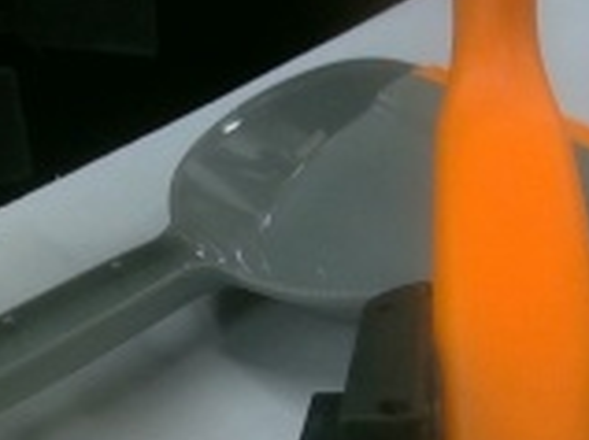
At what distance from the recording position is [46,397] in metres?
0.277

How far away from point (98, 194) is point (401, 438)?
33.3 centimetres

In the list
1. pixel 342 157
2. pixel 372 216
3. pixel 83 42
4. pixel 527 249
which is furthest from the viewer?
pixel 342 157

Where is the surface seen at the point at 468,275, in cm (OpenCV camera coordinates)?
(2.0, 0.6, 9.1)

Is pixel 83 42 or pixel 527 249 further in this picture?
pixel 83 42

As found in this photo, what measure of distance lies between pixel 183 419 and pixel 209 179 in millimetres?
99

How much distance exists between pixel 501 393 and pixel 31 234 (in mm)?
326

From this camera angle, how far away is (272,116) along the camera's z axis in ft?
1.158

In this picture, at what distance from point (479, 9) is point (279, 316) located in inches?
6.66

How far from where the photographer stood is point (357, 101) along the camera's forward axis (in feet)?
1.201

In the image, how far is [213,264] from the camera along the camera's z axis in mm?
249

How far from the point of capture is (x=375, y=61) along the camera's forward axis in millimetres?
373

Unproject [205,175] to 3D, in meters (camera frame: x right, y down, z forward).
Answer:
(-0.031, -0.016, 0.309)

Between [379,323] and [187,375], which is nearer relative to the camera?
[379,323]

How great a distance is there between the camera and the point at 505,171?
3.83 inches

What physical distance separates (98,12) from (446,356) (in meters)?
0.190

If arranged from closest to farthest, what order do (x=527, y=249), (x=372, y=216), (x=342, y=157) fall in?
1. (x=527, y=249)
2. (x=372, y=216)
3. (x=342, y=157)

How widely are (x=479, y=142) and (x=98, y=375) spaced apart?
206 mm

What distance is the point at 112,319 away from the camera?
239mm

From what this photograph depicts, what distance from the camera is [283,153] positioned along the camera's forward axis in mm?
347

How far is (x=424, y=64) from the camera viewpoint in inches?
15.50

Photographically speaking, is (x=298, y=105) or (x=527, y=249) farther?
(x=298, y=105)

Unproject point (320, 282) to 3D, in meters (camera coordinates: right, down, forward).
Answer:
(0.010, 0.021, 0.273)
